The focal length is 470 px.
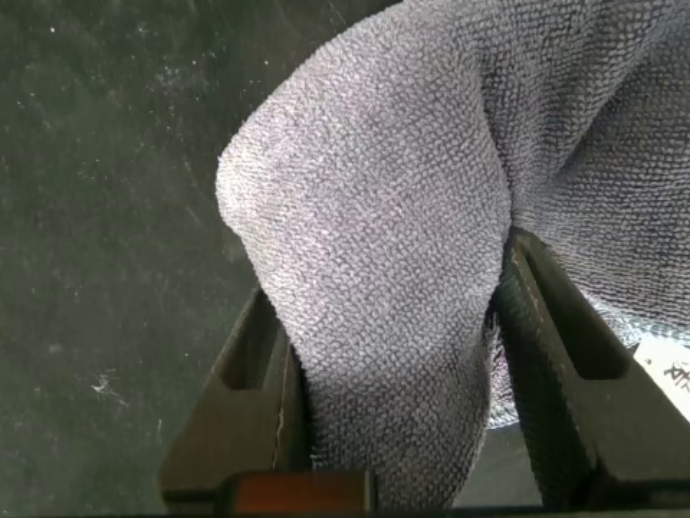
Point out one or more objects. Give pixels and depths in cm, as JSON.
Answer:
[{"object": "grey towel", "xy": [489, 187], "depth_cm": 8.5}]

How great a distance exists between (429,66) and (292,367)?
57 mm

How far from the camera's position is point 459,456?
82mm

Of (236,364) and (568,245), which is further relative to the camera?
(568,245)

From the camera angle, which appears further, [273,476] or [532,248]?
[532,248]

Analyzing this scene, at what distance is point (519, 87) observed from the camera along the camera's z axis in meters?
0.089

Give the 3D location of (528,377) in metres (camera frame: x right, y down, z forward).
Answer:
(0.035, 0.022, 0.086)

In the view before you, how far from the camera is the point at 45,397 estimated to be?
0.126m

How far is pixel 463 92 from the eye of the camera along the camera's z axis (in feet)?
0.267

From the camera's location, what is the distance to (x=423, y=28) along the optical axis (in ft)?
0.261

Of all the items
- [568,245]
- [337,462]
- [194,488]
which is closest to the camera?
[194,488]

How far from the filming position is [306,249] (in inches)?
3.17

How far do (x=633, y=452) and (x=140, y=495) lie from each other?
0.136 m

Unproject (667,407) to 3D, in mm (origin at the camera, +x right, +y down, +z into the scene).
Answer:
(49, 22, 68)

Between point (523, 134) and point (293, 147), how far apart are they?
1.98 inches

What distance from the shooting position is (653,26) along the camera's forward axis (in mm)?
85

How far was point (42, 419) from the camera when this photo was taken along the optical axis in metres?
0.129

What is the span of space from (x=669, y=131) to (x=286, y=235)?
82 millimetres
